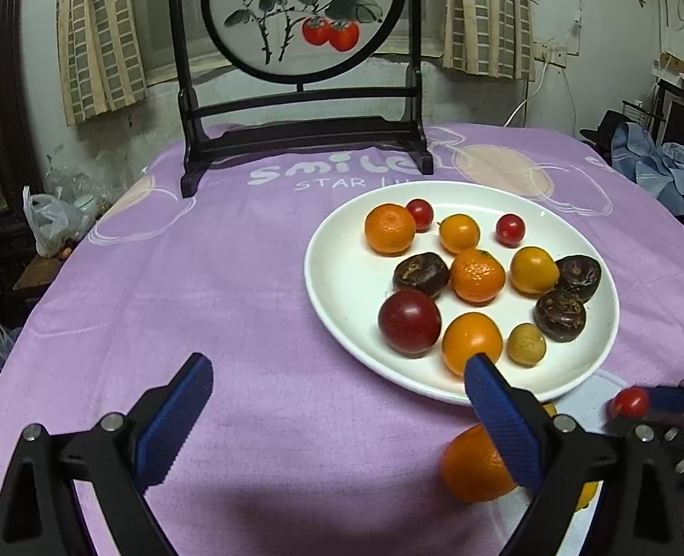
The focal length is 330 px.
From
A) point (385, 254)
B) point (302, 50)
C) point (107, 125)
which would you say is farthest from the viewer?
point (107, 125)

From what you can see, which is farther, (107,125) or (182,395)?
(107,125)

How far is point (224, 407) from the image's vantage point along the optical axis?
178mm

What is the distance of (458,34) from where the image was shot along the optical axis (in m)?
0.715

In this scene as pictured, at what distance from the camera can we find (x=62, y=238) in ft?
2.474

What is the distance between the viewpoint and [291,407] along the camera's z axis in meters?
0.181

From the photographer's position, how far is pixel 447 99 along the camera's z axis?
974mm

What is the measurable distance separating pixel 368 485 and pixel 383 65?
1.109 metres

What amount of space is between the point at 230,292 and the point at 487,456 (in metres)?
0.217

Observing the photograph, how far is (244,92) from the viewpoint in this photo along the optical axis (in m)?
0.910

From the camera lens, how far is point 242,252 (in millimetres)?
293

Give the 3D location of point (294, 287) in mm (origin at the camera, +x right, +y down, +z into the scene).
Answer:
(-38, 8, 258)

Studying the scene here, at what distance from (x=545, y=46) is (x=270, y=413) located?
1.406 metres

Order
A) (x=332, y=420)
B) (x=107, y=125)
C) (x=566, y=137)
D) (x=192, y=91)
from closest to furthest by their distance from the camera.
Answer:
(x=332, y=420), (x=192, y=91), (x=566, y=137), (x=107, y=125)

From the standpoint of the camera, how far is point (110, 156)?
37.50 inches

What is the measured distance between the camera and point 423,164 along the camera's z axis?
1.399ft

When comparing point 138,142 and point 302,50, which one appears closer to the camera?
point 302,50

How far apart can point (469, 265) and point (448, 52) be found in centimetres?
90.9

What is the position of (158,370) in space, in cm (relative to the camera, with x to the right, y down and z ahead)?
(-12.7, 6.5, 19.4)

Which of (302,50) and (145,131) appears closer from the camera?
(302,50)

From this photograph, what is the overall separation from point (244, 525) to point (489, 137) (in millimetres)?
622

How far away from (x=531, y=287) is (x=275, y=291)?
0.202m

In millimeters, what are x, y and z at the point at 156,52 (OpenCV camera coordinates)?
(-650, -785, 798)
